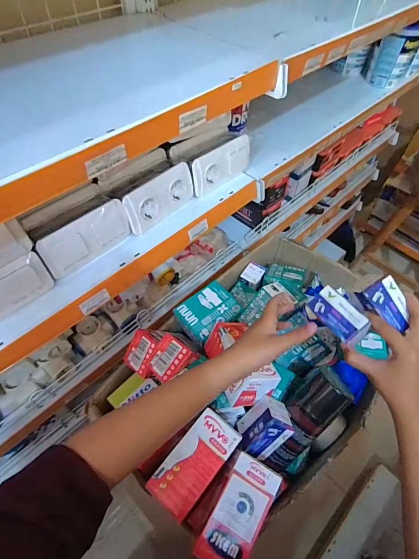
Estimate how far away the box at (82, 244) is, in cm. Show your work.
Endpoints: (43, 262), (124, 209)
Physical span ≈ 15.6 cm
Span in pixels = √((124 - 43)² + (262 - 209)²) = 97 px
Focal length ≈ 330 px
Distance from the camera = focal length × physical span / span in pixels = 330 × 15.6 / 97 = 53.1 cm
